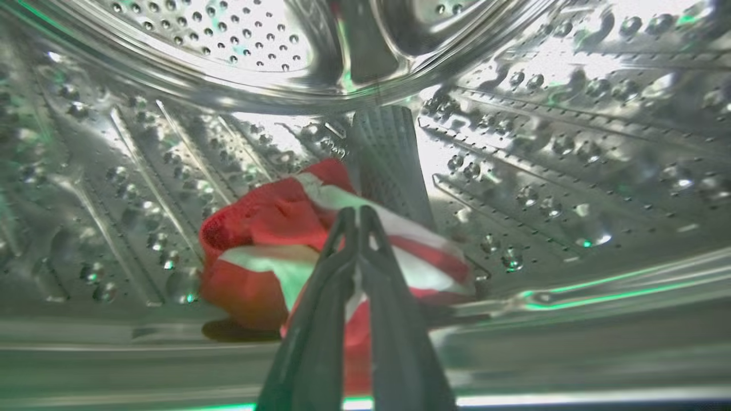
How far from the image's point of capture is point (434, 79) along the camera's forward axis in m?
0.31

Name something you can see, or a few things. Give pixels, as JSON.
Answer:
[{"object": "ribbed lifter", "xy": [388, 160]}, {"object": "striped garment", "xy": [268, 222]}]

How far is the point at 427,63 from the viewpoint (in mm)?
305

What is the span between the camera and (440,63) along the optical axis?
0.992 feet
